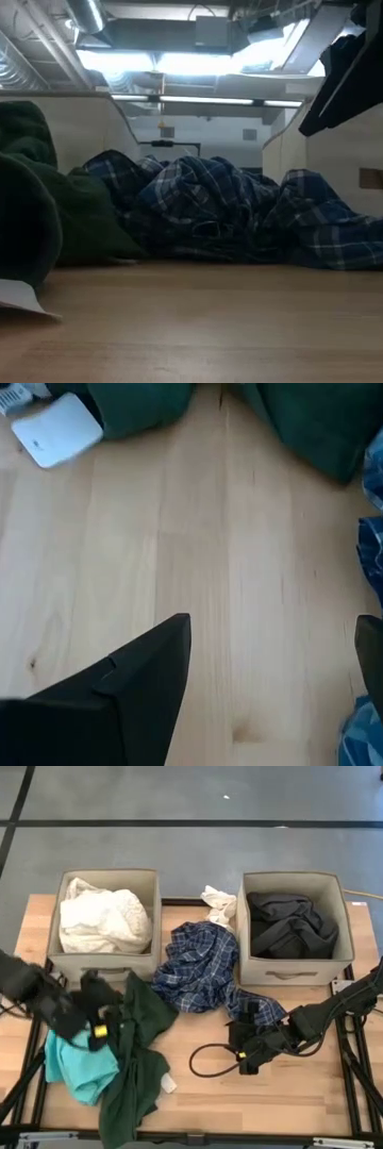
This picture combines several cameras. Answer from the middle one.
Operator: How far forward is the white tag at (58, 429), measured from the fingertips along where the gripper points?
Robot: I'd say 16 centimetres.
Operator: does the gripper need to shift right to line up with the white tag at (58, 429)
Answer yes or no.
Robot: No.
